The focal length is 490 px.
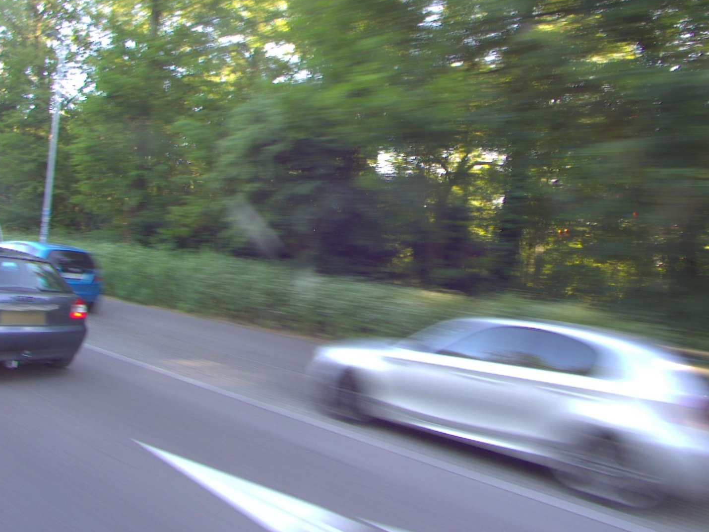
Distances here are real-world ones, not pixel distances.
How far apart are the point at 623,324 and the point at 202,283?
1018 centimetres

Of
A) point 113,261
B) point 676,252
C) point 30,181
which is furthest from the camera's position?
point 30,181

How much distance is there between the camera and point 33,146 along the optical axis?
2518 centimetres

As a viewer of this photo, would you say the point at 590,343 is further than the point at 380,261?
No

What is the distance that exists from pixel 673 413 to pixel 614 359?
22.7 inches

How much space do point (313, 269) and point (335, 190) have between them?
2765 mm

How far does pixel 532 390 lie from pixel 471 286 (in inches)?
363

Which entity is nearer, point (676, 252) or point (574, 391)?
point (574, 391)

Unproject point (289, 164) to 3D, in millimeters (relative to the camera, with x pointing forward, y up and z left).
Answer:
(12238, 2412, 1618)

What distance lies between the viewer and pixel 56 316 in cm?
506

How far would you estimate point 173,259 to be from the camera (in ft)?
55.1

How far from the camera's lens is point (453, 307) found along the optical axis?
1005cm

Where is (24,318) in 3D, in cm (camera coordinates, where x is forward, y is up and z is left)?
(482, -50, 323)

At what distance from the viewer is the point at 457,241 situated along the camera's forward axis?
14.8m

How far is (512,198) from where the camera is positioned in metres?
22.1

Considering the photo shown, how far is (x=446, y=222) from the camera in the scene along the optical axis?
47.8 ft

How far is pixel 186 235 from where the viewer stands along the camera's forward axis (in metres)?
17.8

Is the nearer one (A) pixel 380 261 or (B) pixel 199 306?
(B) pixel 199 306

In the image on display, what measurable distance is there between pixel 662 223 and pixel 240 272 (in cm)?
988

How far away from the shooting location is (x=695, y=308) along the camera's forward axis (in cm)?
756

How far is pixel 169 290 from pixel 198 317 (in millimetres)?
1841

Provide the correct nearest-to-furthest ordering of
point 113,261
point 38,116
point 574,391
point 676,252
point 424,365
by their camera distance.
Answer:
point 574,391
point 424,365
point 676,252
point 113,261
point 38,116

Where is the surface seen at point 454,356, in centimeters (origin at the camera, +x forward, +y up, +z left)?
(502, -90, -103)
